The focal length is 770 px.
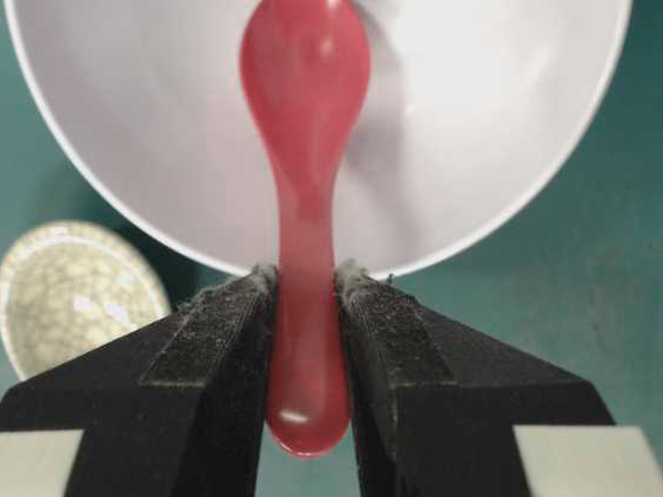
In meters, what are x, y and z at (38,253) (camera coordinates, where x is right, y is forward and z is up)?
(-0.099, 0.260, -0.002)

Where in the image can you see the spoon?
[301,140]

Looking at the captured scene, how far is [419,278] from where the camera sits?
27.6 cm

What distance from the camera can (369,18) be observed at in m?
0.246

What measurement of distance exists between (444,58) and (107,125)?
0.103m

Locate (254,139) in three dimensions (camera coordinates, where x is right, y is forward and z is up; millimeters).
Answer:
(-24, 242, 34)

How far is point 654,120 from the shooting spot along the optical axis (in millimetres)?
254

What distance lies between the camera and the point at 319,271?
0.163 meters

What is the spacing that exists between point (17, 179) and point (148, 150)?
0.088m

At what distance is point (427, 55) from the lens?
241 mm

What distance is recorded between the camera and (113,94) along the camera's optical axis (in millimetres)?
218

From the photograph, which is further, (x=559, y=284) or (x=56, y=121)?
(x=559, y=284)

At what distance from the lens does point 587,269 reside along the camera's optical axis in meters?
0.270

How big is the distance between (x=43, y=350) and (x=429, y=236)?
0.156 m

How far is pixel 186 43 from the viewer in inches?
9.45

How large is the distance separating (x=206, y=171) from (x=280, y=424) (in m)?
0.100

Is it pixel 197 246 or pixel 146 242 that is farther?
pixel 146 242

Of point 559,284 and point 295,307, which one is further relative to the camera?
point 559,284
